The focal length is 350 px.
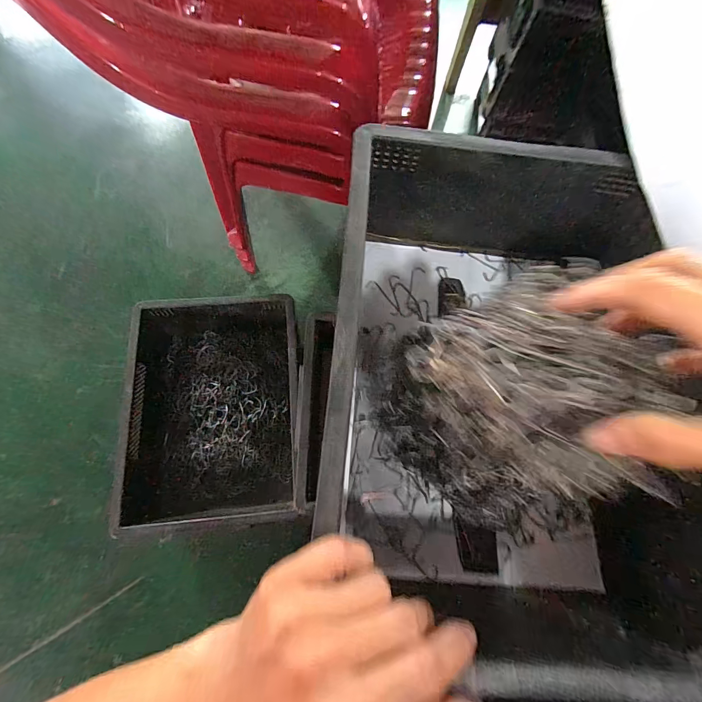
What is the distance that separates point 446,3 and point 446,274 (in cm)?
100.6

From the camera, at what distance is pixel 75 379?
80.2cm

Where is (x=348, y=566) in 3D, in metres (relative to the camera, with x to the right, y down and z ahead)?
(-0.001, 0.099, 0.163)

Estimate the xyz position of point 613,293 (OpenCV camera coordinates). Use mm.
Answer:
(117, -26, 158)

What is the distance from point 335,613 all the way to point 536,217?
346 millimetres

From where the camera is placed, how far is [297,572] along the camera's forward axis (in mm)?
159

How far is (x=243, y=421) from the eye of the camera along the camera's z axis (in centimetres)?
56.9

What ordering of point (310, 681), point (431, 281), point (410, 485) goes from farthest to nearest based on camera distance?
point (431, 281) → point (410, 485) → point (310, 681)

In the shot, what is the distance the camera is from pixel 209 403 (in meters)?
0.57

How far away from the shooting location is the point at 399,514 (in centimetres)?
28.3

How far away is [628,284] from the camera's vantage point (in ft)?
0.50

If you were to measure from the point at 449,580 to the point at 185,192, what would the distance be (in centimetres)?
105.0

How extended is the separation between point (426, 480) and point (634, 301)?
201 mm

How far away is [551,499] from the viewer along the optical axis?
29.4cm

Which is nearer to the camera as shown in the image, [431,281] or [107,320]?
[431,281]

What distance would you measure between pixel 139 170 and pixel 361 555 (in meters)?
1.14

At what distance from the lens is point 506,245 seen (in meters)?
0.35

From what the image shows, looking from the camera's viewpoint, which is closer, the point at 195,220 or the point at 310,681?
the point at 310,681

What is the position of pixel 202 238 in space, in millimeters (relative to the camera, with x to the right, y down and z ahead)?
(-373, -282, 890)

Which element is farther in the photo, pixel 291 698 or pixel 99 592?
pixel 99 592

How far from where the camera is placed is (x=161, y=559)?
2.245 feet

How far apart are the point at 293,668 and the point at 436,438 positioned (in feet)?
0.66

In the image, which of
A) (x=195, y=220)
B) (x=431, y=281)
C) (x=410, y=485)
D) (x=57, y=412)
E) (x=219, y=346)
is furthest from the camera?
(x=195, y=220)
